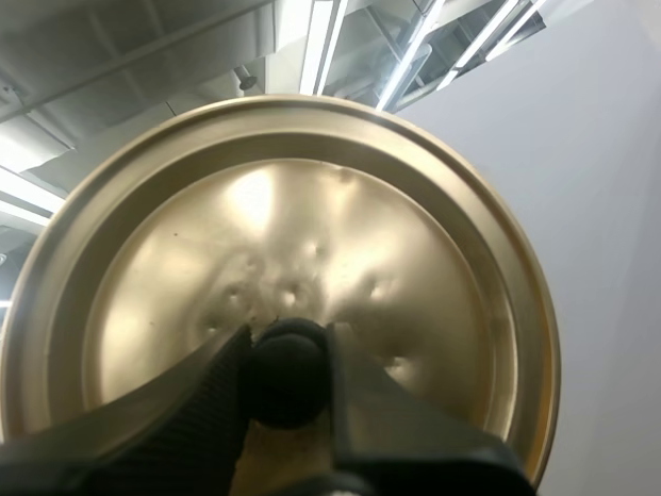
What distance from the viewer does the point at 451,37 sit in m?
3.803

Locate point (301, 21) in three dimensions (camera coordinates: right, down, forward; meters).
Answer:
(-0.155, -1.222, 2.217)

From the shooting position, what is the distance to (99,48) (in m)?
1.650

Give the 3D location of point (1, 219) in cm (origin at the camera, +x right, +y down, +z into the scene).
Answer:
(-232.4, -20.0, 293.5)

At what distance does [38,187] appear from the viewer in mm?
2270

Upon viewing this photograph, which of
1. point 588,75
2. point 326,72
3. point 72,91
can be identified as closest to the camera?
point 588,75

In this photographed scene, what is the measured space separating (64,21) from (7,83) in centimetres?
34.7

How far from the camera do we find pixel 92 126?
2067 millimetres

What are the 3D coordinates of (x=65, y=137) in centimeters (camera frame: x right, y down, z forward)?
(-130.1, -54.2, 203.2)

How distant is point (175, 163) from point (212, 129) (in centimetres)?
1.8

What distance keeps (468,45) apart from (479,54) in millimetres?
139

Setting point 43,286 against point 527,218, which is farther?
point 527,218

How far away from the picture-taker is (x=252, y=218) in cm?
15.3

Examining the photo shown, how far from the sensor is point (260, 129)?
15.0 cm

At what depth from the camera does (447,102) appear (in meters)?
0.516

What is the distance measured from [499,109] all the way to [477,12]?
12.360ft

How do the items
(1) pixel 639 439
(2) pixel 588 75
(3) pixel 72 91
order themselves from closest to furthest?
(1) pixel 639 439
(2) pixel 588 75
(3) pixel 72 91

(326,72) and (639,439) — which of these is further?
(326,72)

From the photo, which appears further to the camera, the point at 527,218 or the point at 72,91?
the point at 72,91

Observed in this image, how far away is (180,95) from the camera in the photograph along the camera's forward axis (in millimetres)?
2436

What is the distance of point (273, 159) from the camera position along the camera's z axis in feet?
0.515

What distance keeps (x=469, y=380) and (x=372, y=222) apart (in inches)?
2.69

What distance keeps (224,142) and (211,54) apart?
2.192 metres
